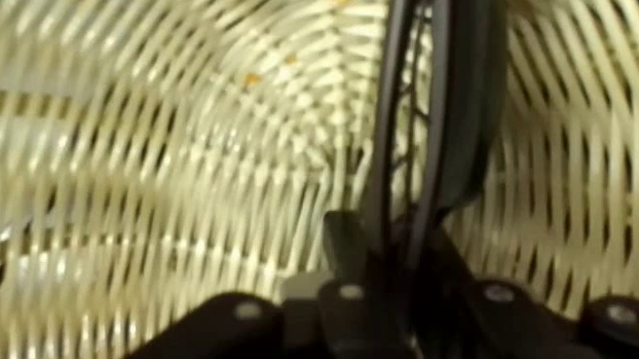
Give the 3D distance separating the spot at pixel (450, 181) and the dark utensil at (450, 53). Around 1.0 inches
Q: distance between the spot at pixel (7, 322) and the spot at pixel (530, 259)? Around 4.8 inches
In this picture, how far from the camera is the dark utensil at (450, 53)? Around 5.4 inches
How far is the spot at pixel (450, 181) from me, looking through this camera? Around 5.7 inches
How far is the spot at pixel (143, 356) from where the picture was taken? Around 4.1 inches
